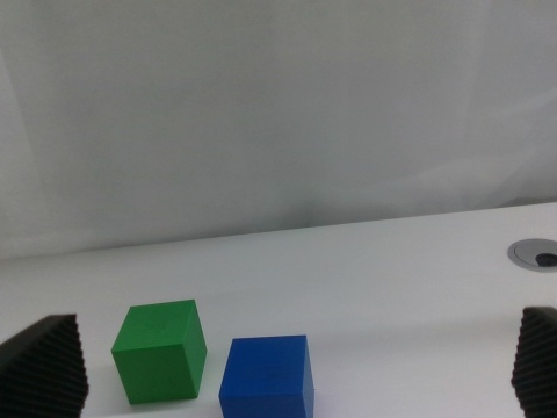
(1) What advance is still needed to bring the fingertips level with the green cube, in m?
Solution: 0.201 m in the pointing direction.
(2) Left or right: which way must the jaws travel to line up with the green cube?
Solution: That's left.
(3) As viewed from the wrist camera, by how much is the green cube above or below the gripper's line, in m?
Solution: Just 0.143 m down.
